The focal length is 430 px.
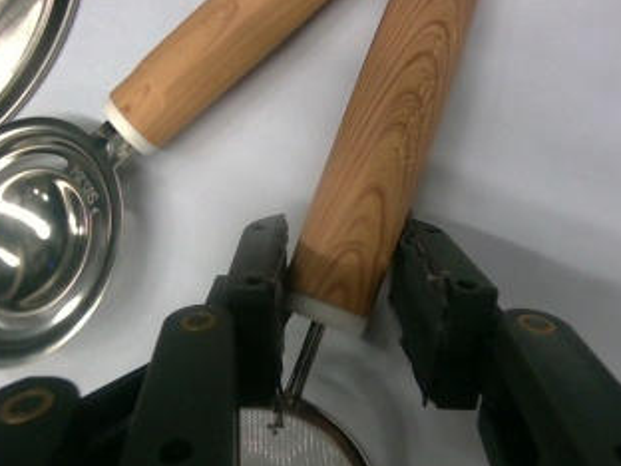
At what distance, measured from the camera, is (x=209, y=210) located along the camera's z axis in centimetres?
12.6

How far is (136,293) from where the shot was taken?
0.421 feet

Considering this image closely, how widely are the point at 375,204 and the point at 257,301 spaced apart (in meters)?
0.030

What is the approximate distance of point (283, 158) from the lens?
0.123m

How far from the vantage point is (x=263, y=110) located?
0.126 metres

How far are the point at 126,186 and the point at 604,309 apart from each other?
13.4 cm

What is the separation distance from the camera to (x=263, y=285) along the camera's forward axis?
0.073 m

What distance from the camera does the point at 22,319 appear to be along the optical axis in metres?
0.123

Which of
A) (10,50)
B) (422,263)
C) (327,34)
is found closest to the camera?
(422,263)

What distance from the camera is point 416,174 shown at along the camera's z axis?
0.089 metres

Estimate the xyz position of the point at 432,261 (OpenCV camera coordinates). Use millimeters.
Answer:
(22, 5, 79)

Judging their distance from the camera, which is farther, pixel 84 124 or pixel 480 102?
pixel 84 124

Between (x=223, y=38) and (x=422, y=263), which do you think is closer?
(x=422, y=263)

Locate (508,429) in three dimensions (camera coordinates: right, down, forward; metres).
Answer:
(0.030, 0.030, 0.066)

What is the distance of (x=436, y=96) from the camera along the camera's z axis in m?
0.104

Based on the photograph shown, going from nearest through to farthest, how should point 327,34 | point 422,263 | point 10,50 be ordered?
point 422,263, point 327,34, point 10,50

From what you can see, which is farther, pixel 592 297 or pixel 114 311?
pixel 114 311

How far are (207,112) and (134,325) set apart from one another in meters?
0.068

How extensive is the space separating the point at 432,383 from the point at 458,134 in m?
0.067

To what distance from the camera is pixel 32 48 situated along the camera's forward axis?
0.144 m

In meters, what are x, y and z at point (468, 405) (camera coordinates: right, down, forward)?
(0.028, 0.030, 0.077)

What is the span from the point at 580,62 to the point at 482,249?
53 millimetres

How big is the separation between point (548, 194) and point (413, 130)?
38mm
